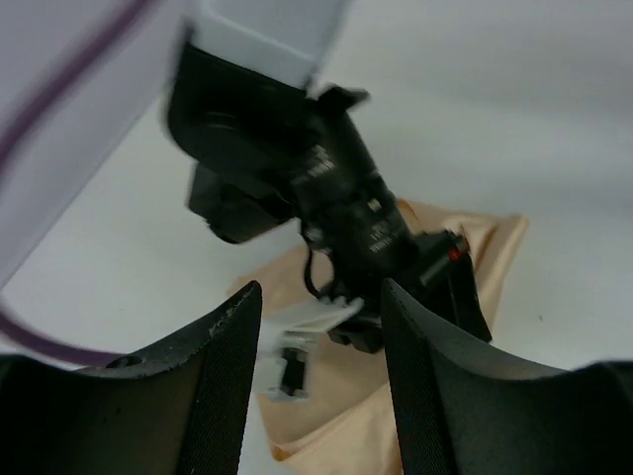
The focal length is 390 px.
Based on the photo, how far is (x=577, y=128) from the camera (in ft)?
1.171

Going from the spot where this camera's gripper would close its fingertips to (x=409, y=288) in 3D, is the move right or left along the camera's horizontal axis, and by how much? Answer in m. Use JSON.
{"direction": "right", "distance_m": 0.054}

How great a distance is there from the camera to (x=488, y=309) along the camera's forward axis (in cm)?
31.2

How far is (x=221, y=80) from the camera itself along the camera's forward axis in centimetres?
15.8

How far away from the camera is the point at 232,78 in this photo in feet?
0.517

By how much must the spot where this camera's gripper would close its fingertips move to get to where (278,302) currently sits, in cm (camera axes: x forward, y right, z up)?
(22.6, -4.0, -4.2)

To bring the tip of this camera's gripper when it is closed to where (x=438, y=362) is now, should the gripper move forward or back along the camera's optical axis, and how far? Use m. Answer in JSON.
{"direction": "back", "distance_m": 0.071}

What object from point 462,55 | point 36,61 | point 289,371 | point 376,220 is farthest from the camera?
point 36,61

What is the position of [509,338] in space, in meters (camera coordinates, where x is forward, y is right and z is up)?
(0.299, 0.146, -0.077)

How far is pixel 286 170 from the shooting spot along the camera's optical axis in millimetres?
196

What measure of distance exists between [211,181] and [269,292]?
0.533 ft

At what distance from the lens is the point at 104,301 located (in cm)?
44.9

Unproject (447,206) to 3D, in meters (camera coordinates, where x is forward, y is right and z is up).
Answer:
(0.365, 0.118, 0.031)

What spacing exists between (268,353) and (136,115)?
21.64 inches

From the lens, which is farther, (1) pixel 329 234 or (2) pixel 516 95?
(2) pixel 516 95

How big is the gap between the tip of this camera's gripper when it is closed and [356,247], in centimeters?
8.6

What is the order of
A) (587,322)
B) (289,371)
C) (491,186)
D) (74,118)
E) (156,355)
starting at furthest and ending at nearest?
1. (74,118)
2. (491,186)
3. (587,322)
4. (289,371)
5. (156,355)

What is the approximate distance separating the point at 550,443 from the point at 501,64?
1.515 feet

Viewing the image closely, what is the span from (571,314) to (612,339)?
3.0cm

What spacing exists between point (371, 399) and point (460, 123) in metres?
0.285

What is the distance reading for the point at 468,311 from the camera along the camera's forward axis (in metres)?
0.271

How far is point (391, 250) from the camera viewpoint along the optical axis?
23.4cm

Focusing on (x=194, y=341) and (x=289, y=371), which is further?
(x=289, y=371)

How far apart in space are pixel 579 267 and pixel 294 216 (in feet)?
0.759

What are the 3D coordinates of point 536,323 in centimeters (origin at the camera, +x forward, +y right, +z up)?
(29.7, 16.6, -6.5)

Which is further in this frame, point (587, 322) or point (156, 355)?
point (587, 322)

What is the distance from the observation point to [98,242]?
1.634 feet
